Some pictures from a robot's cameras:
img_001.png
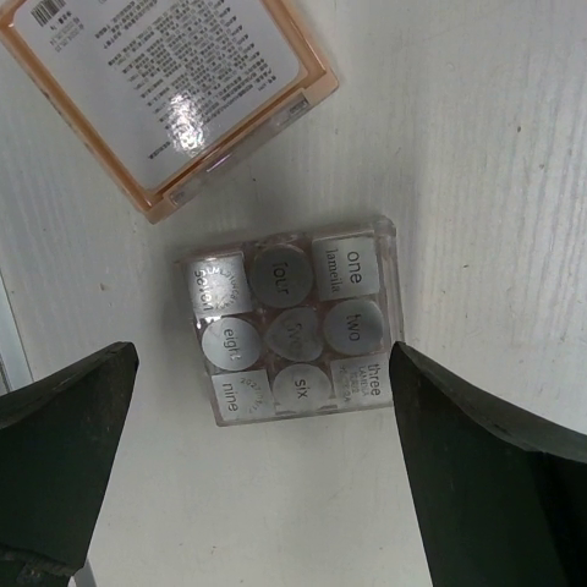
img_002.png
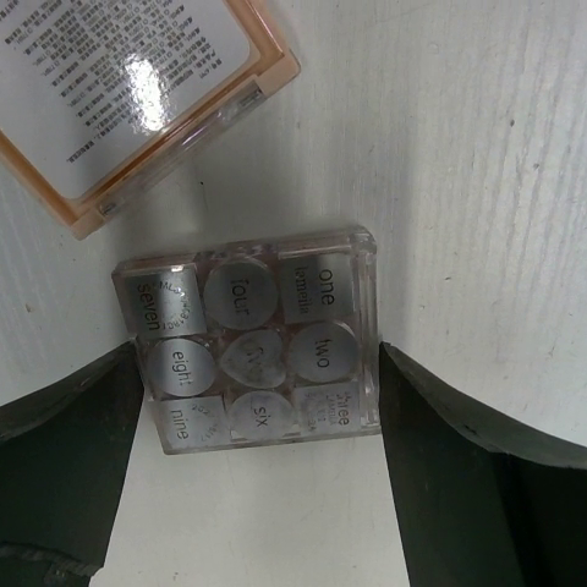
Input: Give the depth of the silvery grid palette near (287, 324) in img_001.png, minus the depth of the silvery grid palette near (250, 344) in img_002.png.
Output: 2.2 cm.
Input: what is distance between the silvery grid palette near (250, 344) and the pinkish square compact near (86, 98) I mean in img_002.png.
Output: 7.4 cm.
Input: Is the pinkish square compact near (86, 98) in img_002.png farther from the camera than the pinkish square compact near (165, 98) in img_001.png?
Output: No.
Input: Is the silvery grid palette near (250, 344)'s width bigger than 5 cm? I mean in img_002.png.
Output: Yes.
